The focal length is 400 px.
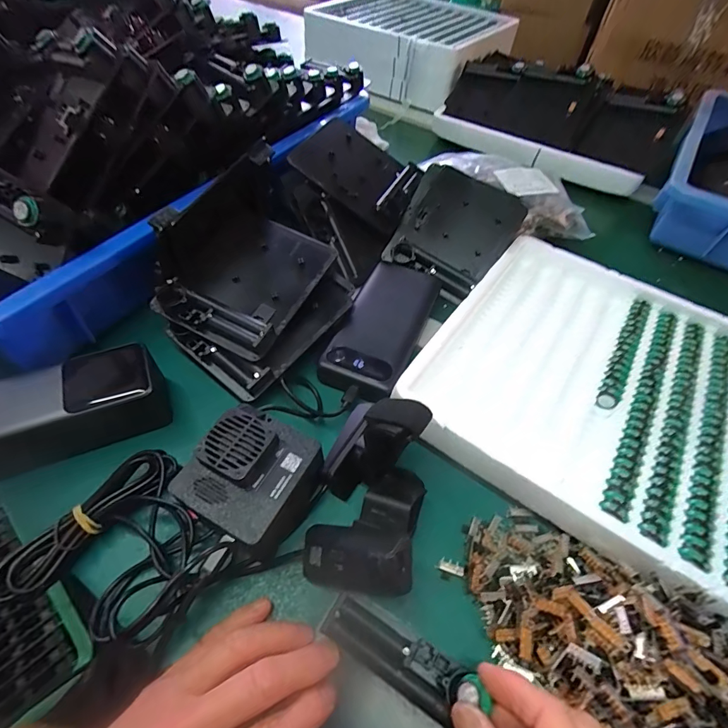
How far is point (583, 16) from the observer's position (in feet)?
5.809

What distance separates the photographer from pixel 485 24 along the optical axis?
81.9cm

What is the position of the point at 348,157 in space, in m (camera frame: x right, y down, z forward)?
(-0.018, -0.240, 0.461)

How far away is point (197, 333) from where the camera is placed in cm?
32.6

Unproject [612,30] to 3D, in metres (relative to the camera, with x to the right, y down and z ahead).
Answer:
(0.905, -1.219, 1.453)

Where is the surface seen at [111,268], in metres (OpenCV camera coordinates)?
(-0.202, -0.077, 0.318)

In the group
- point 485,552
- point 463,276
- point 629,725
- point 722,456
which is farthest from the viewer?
point 463,276

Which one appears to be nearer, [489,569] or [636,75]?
[489,569]

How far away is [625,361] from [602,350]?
0.82 inches

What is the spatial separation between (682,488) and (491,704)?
19.7 cm

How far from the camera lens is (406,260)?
42.9 centimetres

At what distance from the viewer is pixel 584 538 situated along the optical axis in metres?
0.268

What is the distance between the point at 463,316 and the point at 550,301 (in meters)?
0.119

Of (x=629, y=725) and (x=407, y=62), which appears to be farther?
(x=407, y=62)

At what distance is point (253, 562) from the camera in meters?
0.263

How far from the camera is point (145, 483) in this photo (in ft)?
0.909

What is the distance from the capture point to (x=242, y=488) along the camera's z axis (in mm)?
249

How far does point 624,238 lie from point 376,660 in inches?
25.77

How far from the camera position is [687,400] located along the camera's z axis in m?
0.333

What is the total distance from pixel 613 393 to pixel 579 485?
0.100 metres

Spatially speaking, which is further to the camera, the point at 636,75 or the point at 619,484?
the point at 636,75

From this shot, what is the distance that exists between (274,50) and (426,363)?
55.0 centimetres

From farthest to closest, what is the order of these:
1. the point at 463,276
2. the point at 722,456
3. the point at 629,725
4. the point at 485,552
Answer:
the point at 463,276 > the point at 722,456 > the point at 485,552 > the point at 629,725
